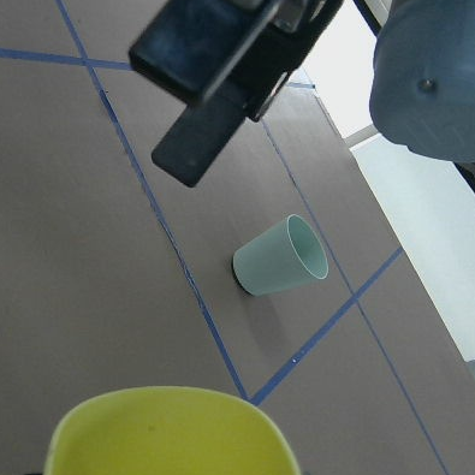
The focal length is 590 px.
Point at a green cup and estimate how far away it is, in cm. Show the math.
Pixel: (284, 259)
Opposite edges: (242, 286), (318, 239)
Span in the image = √((318 - 242)² + (286 - 239)²) = 89 px
Actual span ≈ 9.6 cm
Distance = focal length · actual span / span in the image = 590 · 9.6 / 89 = 63.6 cm
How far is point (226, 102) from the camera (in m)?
0.26
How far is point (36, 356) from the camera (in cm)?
40.4
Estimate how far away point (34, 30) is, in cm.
56.7
